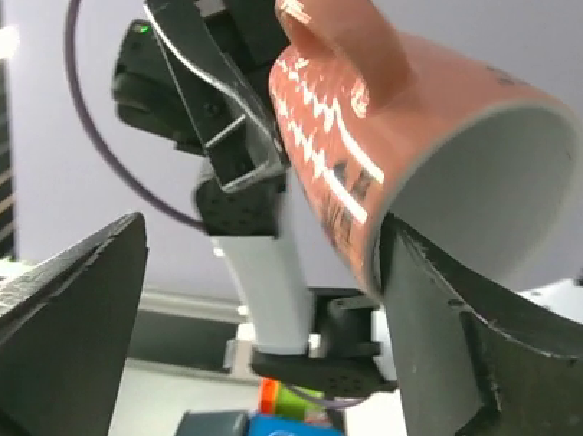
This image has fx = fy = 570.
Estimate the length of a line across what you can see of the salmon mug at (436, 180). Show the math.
Actual size ≈ 10.0 cm
Endpoints: (269, 85), (541, 241)
Size in pixels = √((541 - 269)² + (241 - 85)²) = 314 px
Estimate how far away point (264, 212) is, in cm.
41.2
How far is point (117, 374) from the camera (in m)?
0.124
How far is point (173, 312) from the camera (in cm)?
89.7
